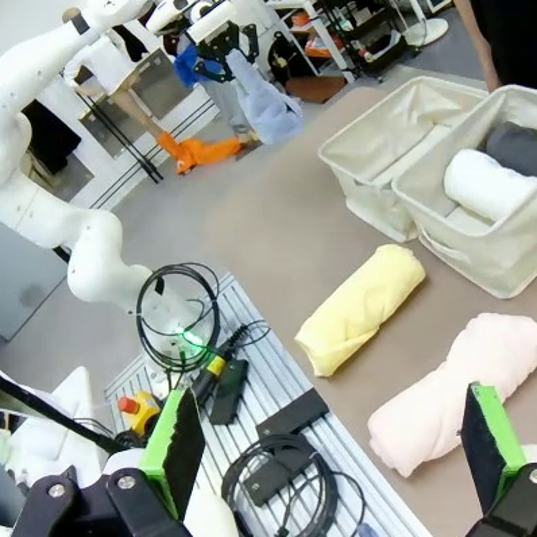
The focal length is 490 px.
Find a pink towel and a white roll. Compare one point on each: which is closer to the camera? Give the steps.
Pink towel: at (414, 428), depth: about 53.2 cm
White roll: at (487, 188), depth: about 70.7 cm
Comparison: 53.2 < 70.7
Closer to the camera: pink towel
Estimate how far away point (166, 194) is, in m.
3.873
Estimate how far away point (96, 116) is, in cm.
389.1
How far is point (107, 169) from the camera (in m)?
4.103
